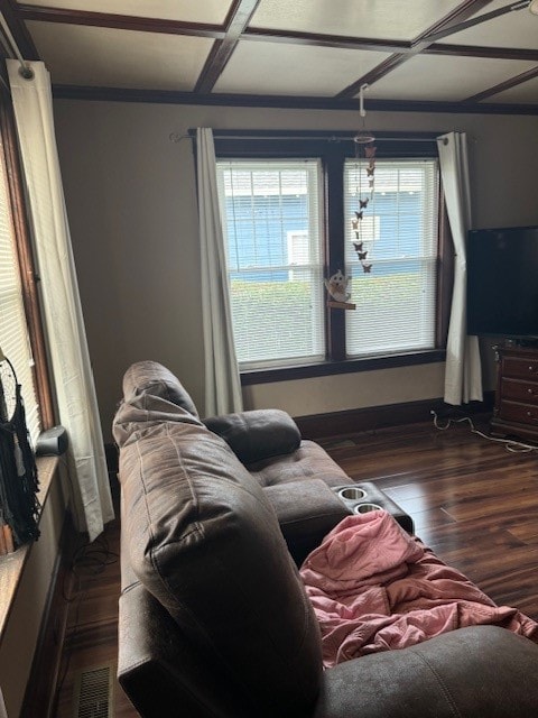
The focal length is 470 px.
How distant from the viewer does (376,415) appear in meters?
4.01

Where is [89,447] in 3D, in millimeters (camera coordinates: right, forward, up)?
(-934, 2461, -457)

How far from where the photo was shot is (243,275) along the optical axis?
11.6 feet

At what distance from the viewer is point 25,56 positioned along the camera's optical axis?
236 cm

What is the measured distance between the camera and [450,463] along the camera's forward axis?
337 centimetres

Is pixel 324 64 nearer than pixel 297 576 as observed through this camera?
No

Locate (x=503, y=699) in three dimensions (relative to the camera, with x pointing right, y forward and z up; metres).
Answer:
(0.45, 0.90, -0.65)

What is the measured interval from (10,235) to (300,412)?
2381mm

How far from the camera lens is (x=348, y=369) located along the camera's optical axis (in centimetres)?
386

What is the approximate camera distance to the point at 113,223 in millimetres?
3176

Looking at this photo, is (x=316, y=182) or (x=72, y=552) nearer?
(x=72, y=552)

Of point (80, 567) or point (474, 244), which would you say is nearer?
point (80, 567)

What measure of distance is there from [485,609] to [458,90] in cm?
339

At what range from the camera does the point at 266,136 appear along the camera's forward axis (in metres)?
3.35

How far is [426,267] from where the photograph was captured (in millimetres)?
3977

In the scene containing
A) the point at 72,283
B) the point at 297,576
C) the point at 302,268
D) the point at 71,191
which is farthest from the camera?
the point at 302,268

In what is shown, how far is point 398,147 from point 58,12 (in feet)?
8.25

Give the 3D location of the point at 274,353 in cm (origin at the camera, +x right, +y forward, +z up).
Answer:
(4, 371, 4)

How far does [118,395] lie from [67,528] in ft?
3.58

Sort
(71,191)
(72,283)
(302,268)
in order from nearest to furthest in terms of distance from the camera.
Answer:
(72,283)
(71,191)
(302,268)

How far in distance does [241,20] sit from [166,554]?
2.27m

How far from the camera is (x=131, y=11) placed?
79.9 inches

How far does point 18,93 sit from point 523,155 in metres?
3.81
